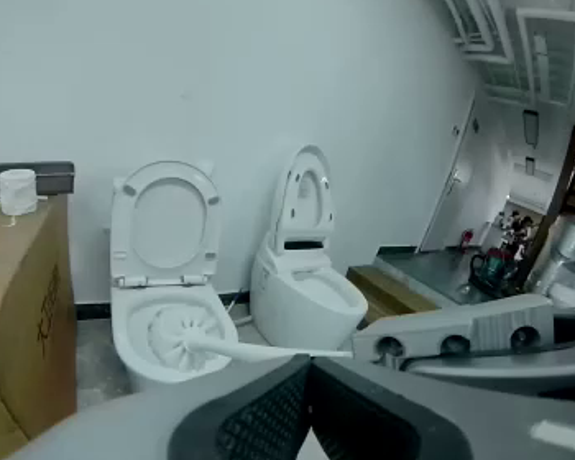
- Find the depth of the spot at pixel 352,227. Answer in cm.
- Roughly 182.8 centimetres.
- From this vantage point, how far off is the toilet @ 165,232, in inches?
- Approximately 30.3 inches.
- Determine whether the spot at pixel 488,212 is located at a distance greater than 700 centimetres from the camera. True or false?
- False.
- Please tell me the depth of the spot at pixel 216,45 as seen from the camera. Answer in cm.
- About 87.3 centimetres.
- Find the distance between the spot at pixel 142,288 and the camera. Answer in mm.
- 767 millimetres or so.
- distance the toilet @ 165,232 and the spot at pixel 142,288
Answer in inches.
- That's roughly 8.2 inches.
